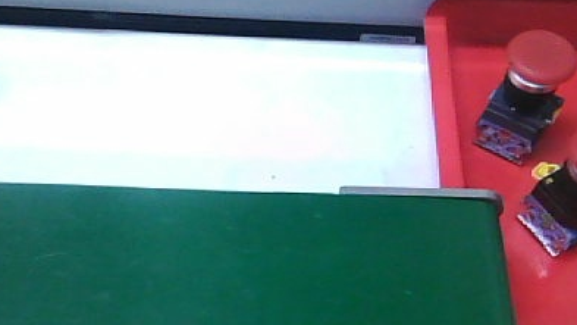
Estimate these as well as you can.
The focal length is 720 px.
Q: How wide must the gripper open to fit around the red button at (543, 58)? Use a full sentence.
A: The breadth of the red button at (543, 58) is about 3.5 cm.
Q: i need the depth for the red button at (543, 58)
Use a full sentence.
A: Measured from the camera, the red button at (543, 58) is 38.5 cm away.
